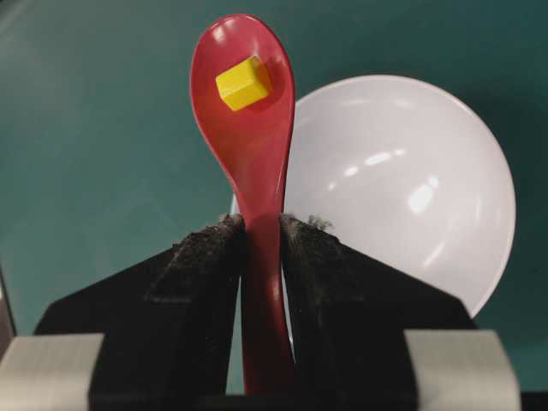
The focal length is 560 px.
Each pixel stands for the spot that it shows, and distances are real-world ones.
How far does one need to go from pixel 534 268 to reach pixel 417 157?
8.9cm

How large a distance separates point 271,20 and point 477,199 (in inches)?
8.67

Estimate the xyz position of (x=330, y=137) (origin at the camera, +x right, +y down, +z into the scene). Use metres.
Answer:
(0.036, -0.047, 0.340)

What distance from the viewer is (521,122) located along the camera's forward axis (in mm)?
324

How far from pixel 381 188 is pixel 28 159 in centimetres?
34.7

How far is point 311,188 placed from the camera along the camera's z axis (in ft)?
1.15

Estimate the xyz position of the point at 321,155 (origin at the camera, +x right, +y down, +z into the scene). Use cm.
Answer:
(3.2, -3.6, 34.6)

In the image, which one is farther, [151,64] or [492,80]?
[151,64]

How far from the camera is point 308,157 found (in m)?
0.34

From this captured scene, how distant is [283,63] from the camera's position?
0.17 meters

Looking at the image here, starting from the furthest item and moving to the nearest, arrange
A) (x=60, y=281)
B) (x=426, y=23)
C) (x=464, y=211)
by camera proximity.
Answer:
(x=60, y=281) → (x=426, y=23) → (x=464, y=211)

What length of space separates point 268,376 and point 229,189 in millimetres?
264

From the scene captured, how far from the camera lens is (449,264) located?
0.30m

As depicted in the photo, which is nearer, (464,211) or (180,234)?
(464,211)

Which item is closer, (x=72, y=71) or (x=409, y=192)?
(x=409, y=192)

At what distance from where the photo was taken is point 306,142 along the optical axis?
34.0cm

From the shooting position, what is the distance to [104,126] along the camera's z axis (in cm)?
48.2

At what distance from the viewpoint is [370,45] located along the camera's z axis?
1.241 feet

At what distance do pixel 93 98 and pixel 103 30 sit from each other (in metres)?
0.07

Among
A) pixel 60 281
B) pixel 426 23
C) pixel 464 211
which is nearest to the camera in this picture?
pixel 464 211

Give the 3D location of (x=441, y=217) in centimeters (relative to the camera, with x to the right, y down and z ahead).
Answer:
(9.7, 0.2, 31.6)

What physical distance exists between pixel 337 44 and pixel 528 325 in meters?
0.22

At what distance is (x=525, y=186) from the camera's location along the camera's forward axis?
31.7 centimetres
